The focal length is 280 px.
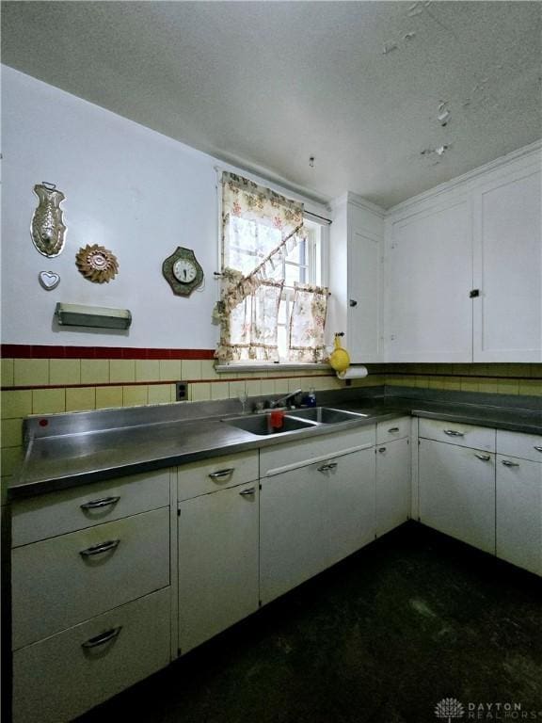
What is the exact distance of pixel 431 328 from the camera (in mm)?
2176

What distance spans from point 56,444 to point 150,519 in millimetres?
544

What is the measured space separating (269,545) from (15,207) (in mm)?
1882

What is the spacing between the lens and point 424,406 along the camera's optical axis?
7.23ft

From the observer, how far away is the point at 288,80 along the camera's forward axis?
1.24 m

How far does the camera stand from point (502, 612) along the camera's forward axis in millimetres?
1377

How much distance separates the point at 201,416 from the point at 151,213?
1190 millimetres

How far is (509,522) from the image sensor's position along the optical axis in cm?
156

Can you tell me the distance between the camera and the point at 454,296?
204 centimetres

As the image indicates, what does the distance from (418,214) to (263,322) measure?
61.9 inches

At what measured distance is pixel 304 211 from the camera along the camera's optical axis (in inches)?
84.4

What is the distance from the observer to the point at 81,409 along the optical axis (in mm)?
1324

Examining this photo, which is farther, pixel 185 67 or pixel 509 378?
pixel 509 378

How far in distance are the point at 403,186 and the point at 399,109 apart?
2.55 ft

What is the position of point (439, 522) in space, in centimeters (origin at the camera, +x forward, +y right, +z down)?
(184, 113, 107)

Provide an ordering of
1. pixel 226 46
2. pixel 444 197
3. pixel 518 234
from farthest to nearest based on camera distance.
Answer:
pixel 444 197 → pixel 518 234 → pixel 226 46

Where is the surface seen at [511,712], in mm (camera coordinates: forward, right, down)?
(984, 858, 1251)

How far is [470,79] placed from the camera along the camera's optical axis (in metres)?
1.24

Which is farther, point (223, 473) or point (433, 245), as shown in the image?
point (433, 245)

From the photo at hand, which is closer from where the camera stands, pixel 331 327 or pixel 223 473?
pixel 223 473

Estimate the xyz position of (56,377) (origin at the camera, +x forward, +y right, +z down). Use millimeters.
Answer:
(1279, -993, 72)

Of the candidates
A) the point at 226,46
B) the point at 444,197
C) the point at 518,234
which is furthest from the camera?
the point at 444,197

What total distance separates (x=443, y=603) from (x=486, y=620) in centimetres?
17
